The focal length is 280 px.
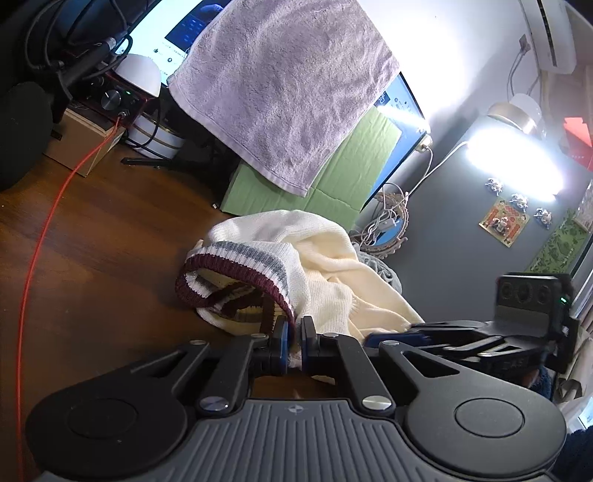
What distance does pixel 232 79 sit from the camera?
33.2 centimetres

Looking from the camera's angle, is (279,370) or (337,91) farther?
(337,91)

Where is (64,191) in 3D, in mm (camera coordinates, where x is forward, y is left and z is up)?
(165, 194, 55)

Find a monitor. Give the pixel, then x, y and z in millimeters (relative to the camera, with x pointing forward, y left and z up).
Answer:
(398, 108), at (509, -223, 327)

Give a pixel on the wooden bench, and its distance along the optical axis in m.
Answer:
(104, 237), 0.175 m

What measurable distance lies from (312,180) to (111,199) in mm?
336

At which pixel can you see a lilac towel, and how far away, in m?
(285,85), 0.363 m

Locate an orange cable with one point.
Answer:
(42,237)

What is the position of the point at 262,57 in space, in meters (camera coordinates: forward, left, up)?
(0.329, 0.050, 0.298)

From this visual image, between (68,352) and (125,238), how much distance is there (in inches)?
4.89

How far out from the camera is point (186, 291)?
17.8 centimetres

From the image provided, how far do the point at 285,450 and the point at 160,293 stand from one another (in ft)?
0.553

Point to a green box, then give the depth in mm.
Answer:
(334, 178), 510 mm

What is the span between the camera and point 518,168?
1.663 ft

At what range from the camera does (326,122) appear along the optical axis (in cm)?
42.8

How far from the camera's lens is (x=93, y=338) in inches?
4.43

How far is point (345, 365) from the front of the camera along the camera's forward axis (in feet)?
0.256

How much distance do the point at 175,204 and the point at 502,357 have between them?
1.221 ft

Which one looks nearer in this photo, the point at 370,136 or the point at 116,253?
the point at 116,253

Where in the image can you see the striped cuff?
(237, 271)

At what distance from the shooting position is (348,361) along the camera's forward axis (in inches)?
3.17

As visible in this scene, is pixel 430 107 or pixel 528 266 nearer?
pixel 528 266

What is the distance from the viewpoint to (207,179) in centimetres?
48.1
